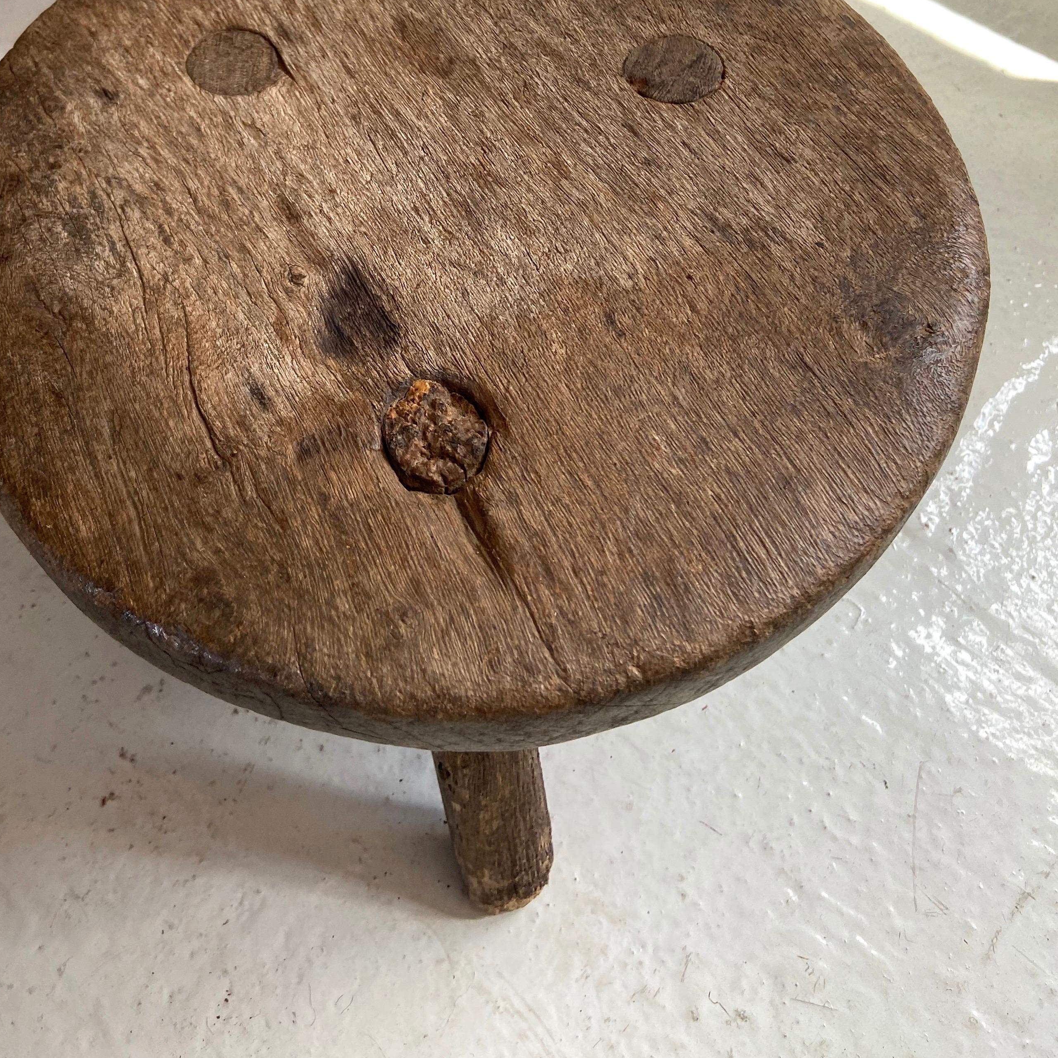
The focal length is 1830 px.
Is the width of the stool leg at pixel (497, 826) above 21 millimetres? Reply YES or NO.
YES.

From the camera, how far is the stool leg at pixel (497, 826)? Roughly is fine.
That's 70 centimetres.

